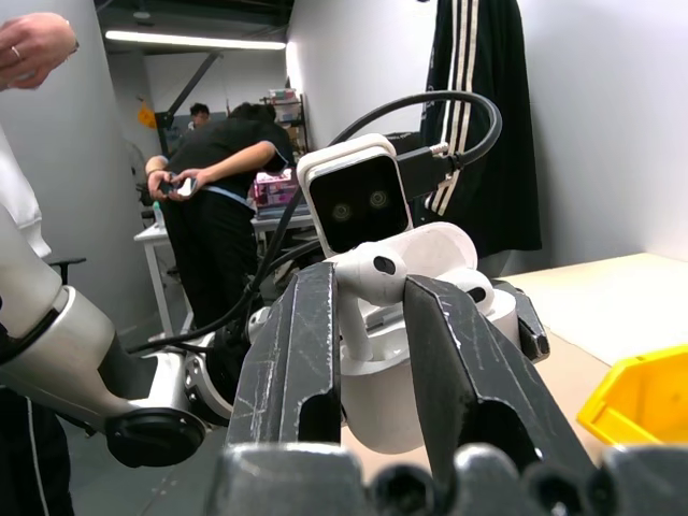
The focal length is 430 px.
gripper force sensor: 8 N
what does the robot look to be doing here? It looks to be handling a white earbud at its open charging case.
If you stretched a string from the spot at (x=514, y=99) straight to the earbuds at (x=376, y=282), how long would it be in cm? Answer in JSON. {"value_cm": 113.6}
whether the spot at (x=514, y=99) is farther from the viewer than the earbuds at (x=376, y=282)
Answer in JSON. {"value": true}
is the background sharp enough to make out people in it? yes, a bit soft but clear enough
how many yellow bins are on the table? one
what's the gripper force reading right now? The gripper force reads 8 N.
